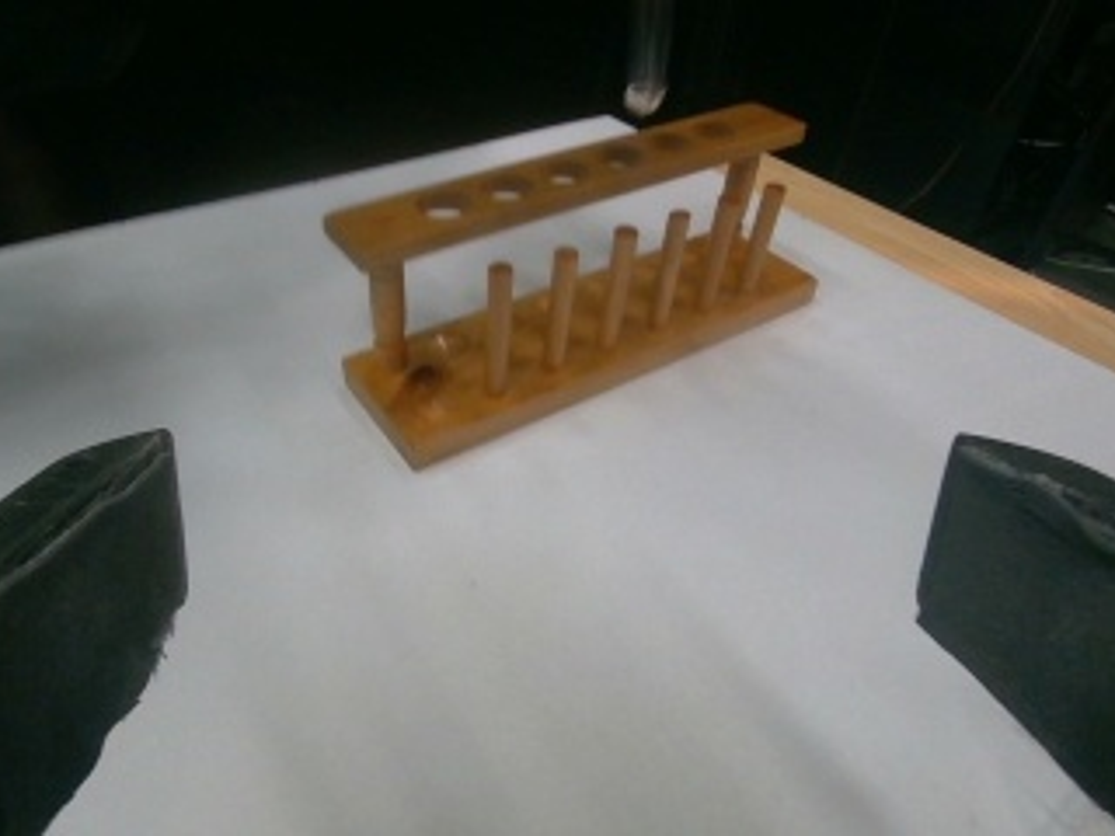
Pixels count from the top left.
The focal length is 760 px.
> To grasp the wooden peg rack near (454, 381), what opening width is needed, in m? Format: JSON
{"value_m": 0.105}
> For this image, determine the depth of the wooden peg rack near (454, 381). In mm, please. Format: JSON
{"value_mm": 327}
